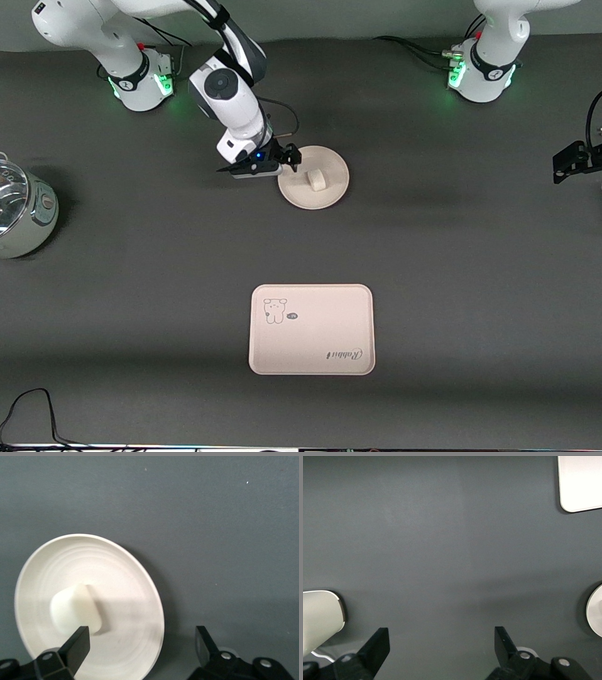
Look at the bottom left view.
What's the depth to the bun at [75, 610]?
Somewhere near 0.196 m.
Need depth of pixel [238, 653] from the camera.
About 0.203 m from the camera.
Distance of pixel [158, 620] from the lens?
The camera is 0.196 m from pixel [158, 620].
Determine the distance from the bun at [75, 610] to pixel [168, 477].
approx 0.178 m
